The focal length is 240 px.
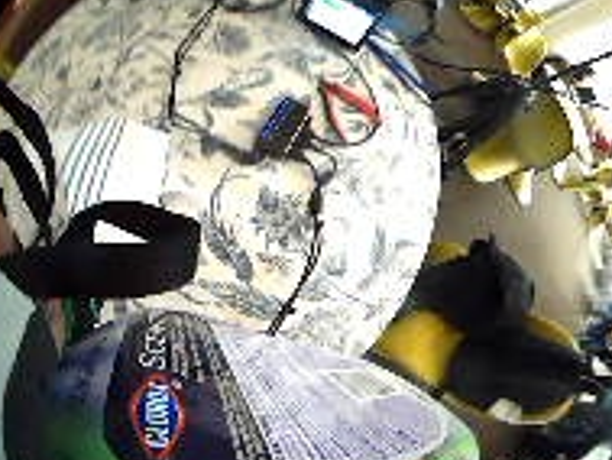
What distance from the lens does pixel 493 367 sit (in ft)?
1.79

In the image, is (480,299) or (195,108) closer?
(195,108)

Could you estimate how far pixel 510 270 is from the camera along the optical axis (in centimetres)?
66.0

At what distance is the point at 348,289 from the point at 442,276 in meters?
0.63

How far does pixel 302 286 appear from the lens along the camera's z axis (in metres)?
0.29

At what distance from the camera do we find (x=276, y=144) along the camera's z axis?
32.0 cm

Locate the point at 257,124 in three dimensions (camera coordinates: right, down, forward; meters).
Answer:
(-0.070, -0.142, 0.328)

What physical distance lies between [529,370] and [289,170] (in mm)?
868

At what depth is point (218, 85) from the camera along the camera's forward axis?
0.32 meters

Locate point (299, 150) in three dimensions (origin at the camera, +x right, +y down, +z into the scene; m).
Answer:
(-0.012, -0.107, 0.331)

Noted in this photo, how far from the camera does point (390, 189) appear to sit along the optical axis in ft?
1.20

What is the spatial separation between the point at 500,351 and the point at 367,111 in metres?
0.81

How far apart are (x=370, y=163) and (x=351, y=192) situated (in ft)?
0.21

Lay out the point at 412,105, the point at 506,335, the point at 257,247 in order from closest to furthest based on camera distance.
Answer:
the point at 257,247
the point at 412,105
the point at 506,335

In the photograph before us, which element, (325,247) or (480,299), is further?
(480,299)

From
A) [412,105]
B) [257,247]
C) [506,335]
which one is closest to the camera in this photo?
[257,247]

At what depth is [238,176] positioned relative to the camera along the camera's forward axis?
0.31m

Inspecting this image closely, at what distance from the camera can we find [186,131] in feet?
0.97

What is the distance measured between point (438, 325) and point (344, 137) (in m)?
0.70

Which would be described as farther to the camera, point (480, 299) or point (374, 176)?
point (480, 299)

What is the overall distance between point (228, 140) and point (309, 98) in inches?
5.59

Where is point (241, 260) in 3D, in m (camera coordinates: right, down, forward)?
(-0.078, 0.035, 0.293)

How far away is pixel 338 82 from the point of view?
0.38 meters
